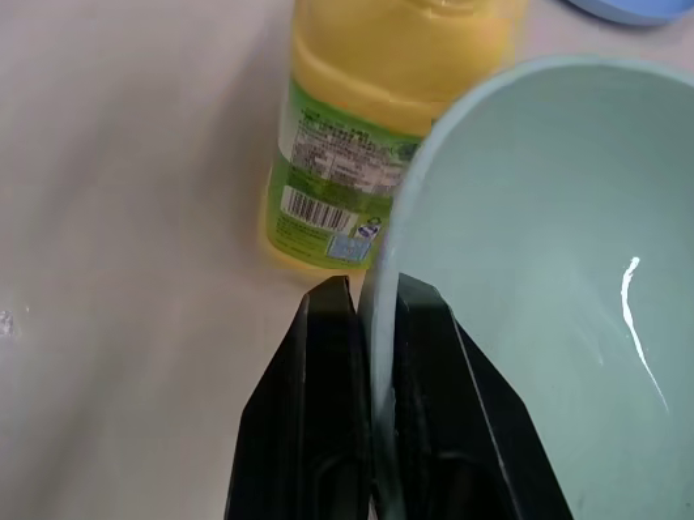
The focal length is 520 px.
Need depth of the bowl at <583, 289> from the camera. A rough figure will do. Approx. 14 centimeters
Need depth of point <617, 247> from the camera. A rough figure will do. Approx. 14 centimeters
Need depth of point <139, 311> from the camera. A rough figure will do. Approx. 20 centimeters
